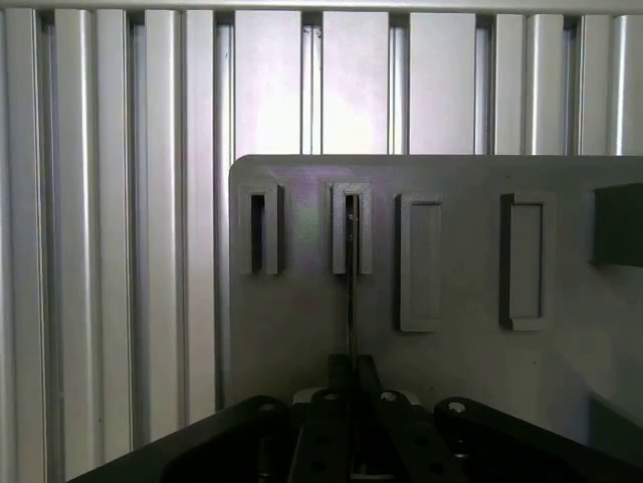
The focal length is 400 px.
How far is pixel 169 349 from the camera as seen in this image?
182 millimetres

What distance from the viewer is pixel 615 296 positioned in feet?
0.576

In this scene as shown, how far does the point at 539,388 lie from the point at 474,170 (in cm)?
10.2

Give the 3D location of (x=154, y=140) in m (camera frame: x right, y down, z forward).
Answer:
(-0.076, -0.048, 0.179)

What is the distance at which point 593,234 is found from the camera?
0.172 metres

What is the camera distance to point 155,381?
182mm

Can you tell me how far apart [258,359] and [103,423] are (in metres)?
0.080

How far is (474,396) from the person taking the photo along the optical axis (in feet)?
0.576

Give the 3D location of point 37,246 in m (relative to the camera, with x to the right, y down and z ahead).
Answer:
(-0.130, 0.000, 0.179)

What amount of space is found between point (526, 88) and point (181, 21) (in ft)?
0.532

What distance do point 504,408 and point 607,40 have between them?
17.4 centimetres

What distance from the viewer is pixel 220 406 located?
18.3 centimetres

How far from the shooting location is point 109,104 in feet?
0.586

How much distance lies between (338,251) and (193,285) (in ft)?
0.231

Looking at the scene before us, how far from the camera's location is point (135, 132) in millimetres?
181

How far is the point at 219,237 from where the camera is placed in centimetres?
18.1

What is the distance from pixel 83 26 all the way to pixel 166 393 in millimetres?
171

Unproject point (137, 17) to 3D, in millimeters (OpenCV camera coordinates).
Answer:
(-85, -105, 180)
